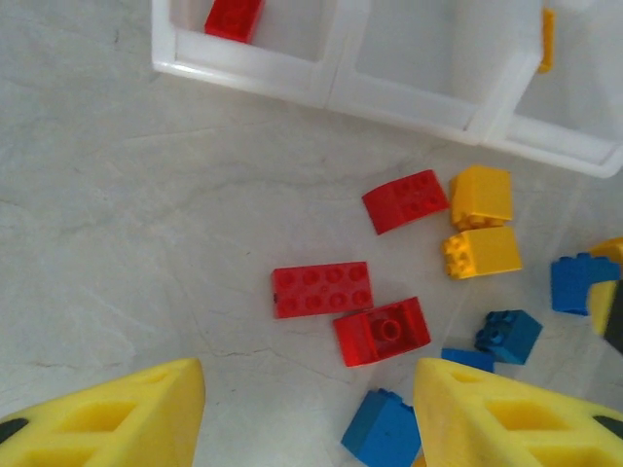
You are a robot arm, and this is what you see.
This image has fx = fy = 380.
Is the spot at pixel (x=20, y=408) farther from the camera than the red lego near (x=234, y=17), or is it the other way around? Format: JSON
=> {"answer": "red lego near (x=234, y=17)"}
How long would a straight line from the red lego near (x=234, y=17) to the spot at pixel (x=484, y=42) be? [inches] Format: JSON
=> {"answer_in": 7.4}
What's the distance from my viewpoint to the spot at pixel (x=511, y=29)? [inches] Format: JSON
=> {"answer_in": 10.2}
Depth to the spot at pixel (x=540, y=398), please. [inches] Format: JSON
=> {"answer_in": 2.7}
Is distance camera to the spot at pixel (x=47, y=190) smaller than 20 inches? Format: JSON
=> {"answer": true}
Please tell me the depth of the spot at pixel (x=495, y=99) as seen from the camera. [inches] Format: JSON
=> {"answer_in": 10.6}
